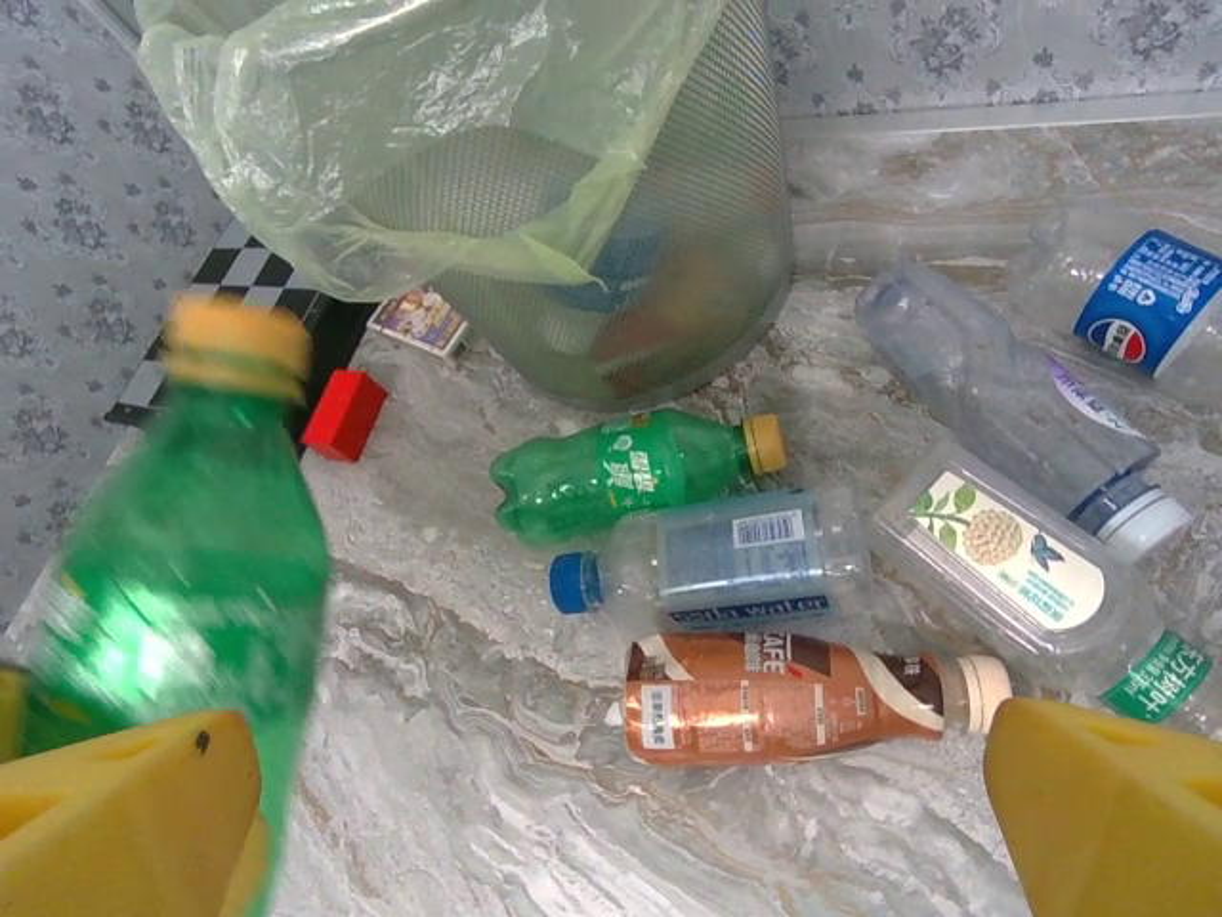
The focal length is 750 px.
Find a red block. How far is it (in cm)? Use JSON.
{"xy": [346, 415], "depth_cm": 52.3}
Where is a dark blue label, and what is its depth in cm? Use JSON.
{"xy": [1152, 295], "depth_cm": 33.7}
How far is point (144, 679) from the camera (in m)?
0.152
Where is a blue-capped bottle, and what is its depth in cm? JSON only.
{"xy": [770, 558], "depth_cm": 34.2}
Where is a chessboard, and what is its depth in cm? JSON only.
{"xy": [239, 268], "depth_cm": 62.8}
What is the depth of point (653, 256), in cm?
34.8
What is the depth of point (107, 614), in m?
0.153
